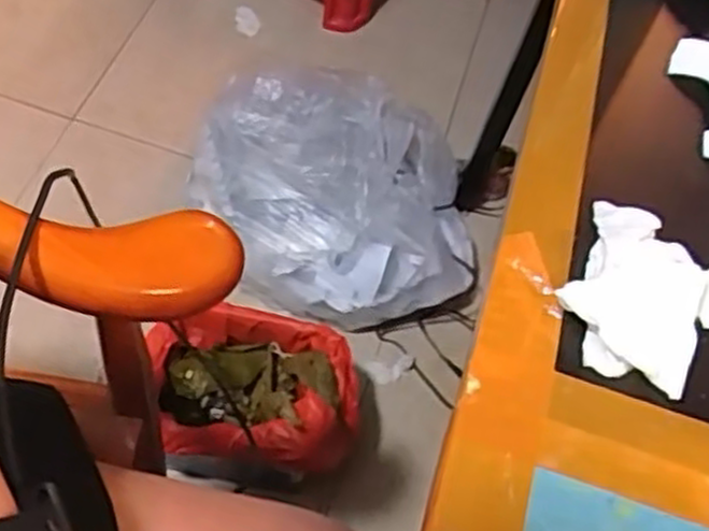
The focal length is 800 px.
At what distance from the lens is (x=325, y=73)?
4.021 ft

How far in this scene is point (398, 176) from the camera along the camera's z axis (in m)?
1.154

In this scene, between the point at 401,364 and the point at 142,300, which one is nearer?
the point at 142,300

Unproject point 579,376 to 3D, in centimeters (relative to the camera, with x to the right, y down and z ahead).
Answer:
(8.8, 4.4, 34.6)

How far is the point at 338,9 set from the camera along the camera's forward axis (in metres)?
1.409

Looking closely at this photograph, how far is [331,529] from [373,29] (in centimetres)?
113.8

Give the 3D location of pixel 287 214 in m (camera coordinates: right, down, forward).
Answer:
(-0.098, -0.073, 1.119)

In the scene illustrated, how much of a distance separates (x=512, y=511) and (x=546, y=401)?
48mm

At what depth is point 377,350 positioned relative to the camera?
1.163 m

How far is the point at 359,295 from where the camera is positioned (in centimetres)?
111.8

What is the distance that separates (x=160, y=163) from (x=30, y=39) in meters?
0.373

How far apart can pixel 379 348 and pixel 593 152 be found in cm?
77.0

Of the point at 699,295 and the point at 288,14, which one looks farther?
the point at 288,14

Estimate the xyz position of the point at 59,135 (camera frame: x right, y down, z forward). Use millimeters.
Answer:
(-502, -220, 1295)

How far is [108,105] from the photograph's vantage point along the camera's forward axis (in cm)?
134.5

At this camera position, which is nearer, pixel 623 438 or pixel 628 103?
pixel 623 438

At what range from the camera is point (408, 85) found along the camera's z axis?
148.6 cm

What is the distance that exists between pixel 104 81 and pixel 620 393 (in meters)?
1.222

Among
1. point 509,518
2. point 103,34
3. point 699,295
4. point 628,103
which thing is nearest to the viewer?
point 509,518

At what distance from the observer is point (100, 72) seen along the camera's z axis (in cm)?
136.3

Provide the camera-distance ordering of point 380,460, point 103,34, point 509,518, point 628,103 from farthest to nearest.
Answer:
point 103,34, point 380,460, point 628,103, point 509,518

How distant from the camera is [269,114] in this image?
112.8cm

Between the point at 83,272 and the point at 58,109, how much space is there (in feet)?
3.230
